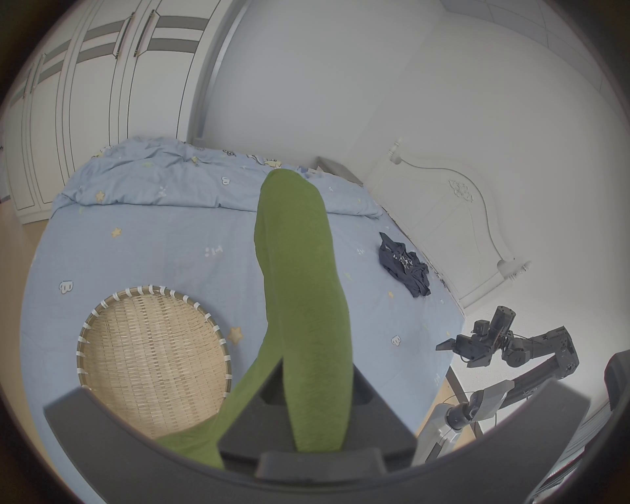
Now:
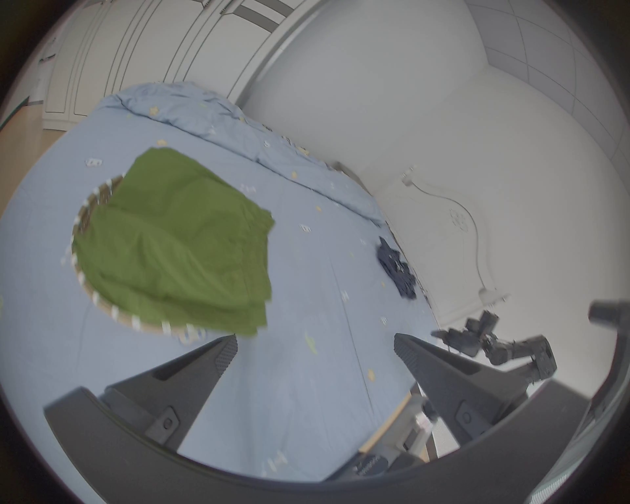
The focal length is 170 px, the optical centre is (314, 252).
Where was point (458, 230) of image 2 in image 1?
[463, 201]
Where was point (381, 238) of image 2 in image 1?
[381, 234]
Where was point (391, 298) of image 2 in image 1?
[402, 307]
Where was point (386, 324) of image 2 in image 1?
[399, 343]
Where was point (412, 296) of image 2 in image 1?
[427, 292]
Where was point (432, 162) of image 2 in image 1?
[418, 132]
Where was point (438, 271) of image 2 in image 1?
[450, 251]
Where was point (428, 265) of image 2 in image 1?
[438, 245]
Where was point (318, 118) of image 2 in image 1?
[283, 119]
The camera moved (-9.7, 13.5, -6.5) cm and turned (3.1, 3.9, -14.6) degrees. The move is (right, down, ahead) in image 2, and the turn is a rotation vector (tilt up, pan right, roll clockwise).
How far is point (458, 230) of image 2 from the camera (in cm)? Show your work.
Match in image 1: (463, 201)
Lens distortion: too large to triangulate
Depth ≈ 109.1 cm
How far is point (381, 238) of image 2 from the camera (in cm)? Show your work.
Match in image 1: (381, 234)
Lens distortion: small
With the camera's turn undone = (381, 234) rotated by (-3.1, -3.9, 14.6) degrees = (369, 259)
Disparity in y = 259 − 238 = 21 px
Pixels from centre = 259 − 252 = 7 px
Depth = (focal length × move down − pixels from centre × move ahead) ÷ disparity = (170 × 13.5 − 7 × (-6.5)) ÷ 21 = (2295 − (-45.5)) ÷ 21 = 2340.5 ÷ 21 = 111.5 cm
